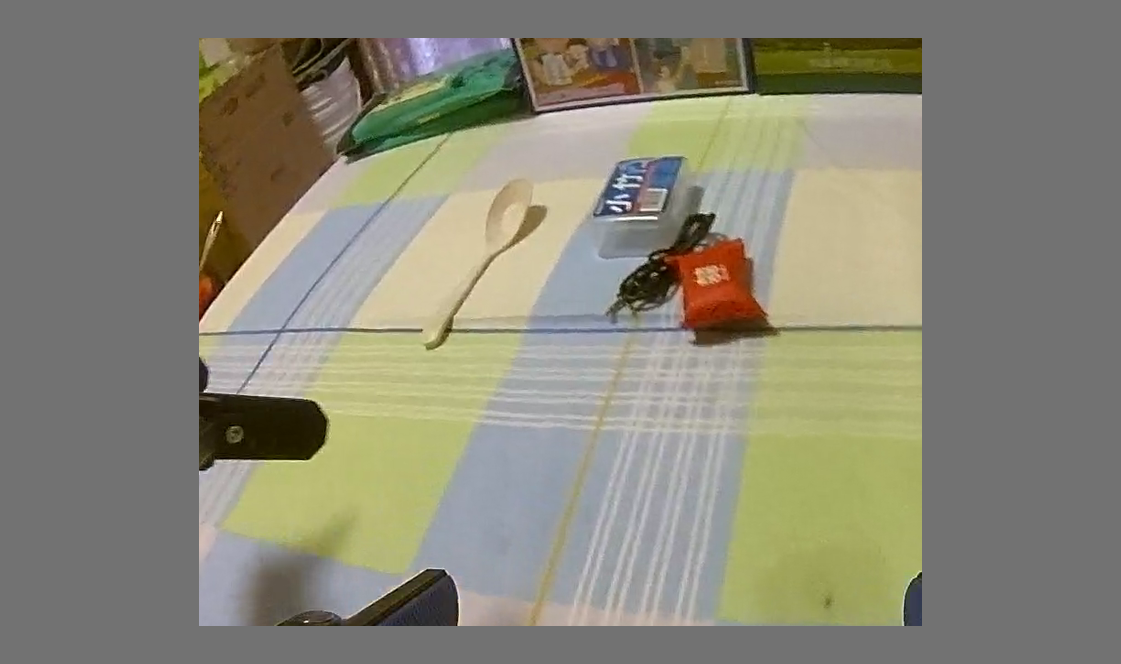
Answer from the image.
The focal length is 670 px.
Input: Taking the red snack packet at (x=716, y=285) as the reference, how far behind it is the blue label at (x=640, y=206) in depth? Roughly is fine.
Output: ~6cm.
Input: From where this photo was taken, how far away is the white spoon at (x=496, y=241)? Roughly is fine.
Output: ~50cm.
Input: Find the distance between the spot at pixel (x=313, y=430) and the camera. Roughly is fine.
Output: ~21cm.
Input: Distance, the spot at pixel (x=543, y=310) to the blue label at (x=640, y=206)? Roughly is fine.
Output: ~9cm.
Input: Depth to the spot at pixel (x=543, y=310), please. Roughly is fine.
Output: ~43cm.
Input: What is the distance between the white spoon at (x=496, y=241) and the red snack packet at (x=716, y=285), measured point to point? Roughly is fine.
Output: ~19cm.
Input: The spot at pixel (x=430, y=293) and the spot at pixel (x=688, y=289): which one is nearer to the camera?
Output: The spot at pixel (x=688, y=289).
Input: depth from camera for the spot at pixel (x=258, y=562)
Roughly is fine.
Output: ~34cm.
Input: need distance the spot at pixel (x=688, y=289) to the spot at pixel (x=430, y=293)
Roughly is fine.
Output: ~20cm.
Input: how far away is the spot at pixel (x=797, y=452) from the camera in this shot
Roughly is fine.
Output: ~30cm.
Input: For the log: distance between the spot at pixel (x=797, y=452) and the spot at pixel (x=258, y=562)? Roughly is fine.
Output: ~29cm.
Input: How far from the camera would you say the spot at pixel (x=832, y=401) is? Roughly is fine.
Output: ~31cm.
